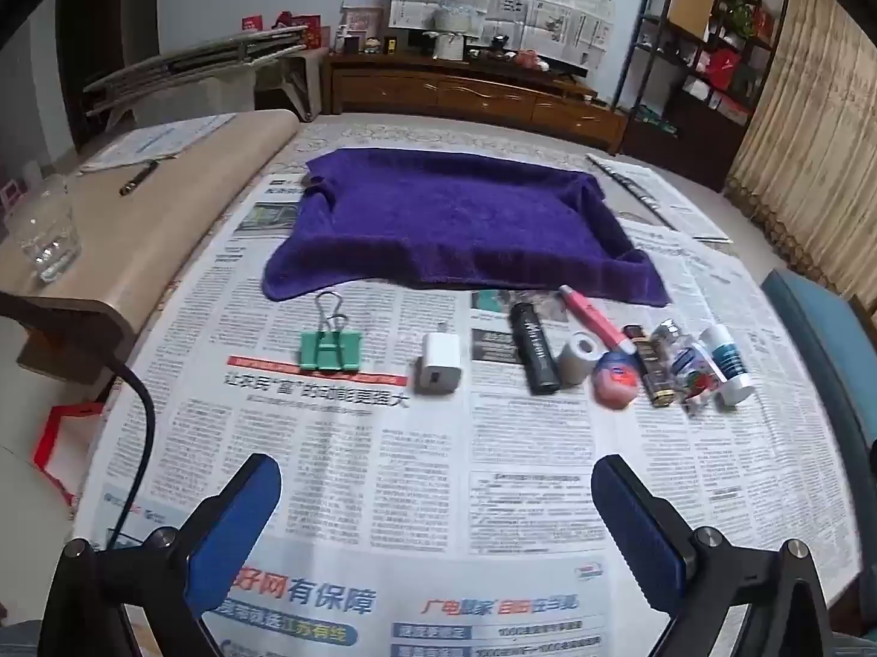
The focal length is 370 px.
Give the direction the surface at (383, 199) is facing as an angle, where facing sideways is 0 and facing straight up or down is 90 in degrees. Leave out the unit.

90

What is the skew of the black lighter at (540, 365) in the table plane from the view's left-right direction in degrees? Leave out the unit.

82

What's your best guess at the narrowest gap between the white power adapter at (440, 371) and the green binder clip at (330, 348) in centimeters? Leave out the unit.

4.1

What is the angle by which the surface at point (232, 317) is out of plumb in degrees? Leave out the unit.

90

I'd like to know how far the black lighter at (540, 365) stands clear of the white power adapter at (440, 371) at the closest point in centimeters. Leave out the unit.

5.3

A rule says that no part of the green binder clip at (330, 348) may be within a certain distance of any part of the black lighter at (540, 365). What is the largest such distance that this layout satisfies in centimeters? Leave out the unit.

11.7

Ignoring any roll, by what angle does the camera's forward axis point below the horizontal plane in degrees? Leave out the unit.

48

